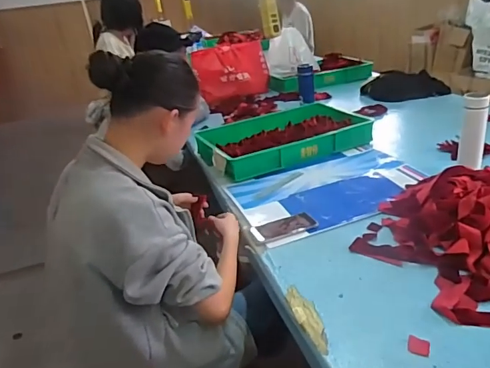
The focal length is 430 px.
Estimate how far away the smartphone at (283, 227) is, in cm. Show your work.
Opposite edges: (255, 239), (315, 221)
Actual size parallel to the image plane ≈ 15.6 cm
Size in the image = √((315 − 255)² + (239 − 221)²) = 63 px
Distance from the camera = focal length × actual size ÷ size in the image = 430 × 15.6 ÷ 63 = 106.5 cm
